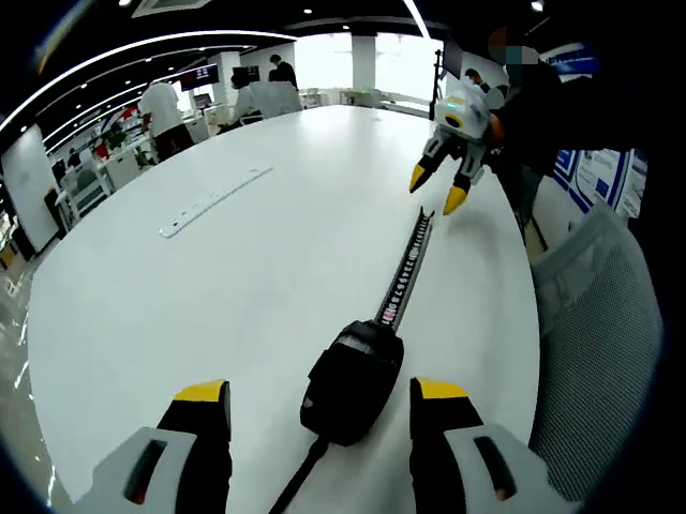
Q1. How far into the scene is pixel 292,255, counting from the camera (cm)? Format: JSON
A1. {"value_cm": 29.1}

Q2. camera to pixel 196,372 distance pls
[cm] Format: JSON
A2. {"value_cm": 17.7}

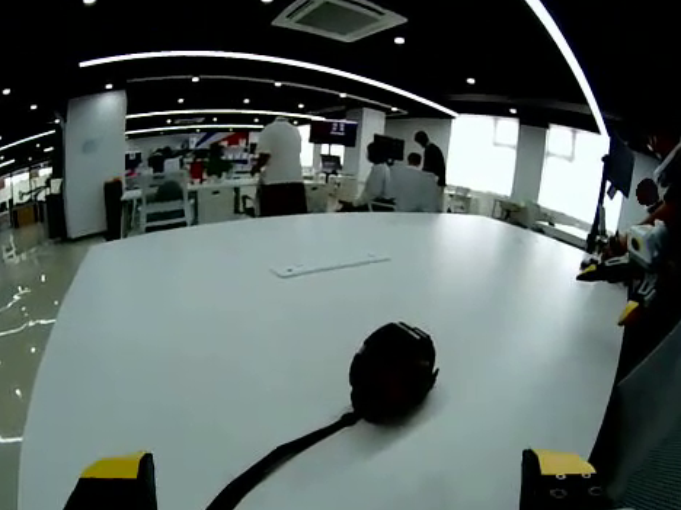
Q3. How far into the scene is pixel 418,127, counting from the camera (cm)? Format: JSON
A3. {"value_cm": 665.9}

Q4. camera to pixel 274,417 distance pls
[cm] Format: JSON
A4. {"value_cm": 25.8}

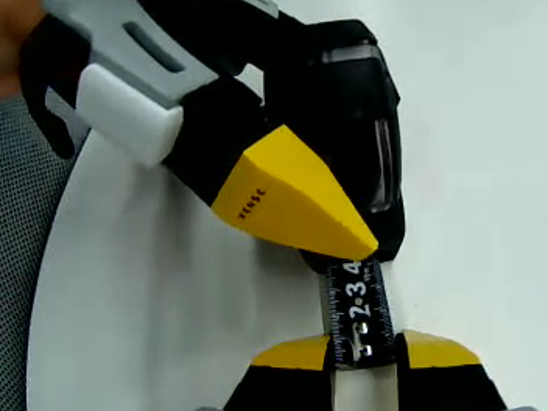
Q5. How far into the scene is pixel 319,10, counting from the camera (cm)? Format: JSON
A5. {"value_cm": 29.3}

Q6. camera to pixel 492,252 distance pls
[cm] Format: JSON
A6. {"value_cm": 12.7}

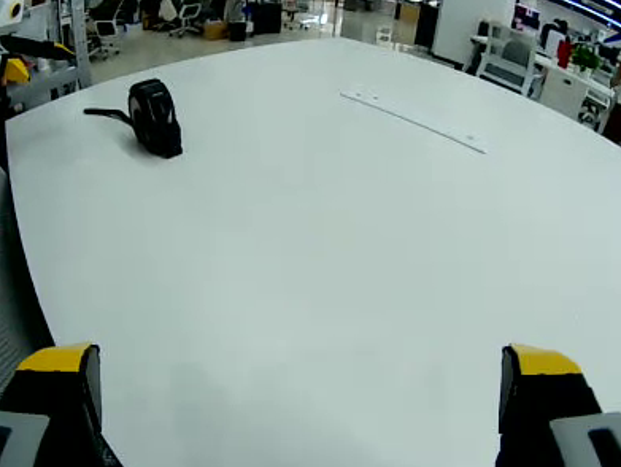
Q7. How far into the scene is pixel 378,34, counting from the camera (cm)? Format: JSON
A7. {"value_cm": 479.7}

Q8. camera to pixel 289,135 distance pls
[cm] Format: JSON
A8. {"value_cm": 46.9}

